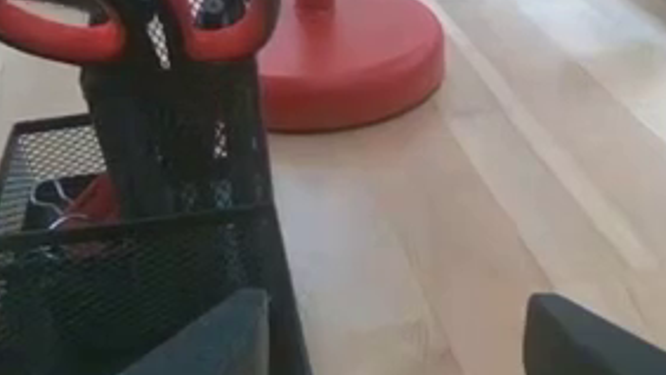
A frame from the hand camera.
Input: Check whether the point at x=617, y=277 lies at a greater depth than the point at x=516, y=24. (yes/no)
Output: no
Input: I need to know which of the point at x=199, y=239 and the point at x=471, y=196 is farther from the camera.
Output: the point at x=471, y=196
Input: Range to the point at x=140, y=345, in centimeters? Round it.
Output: roughly 27 centimetres
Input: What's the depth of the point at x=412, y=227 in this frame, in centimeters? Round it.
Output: roughly 32 centimetres
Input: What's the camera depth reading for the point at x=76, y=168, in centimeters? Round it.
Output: roughly 33 centimetres
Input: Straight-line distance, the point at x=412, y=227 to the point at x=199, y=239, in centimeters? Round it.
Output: roughly 10 centimetres
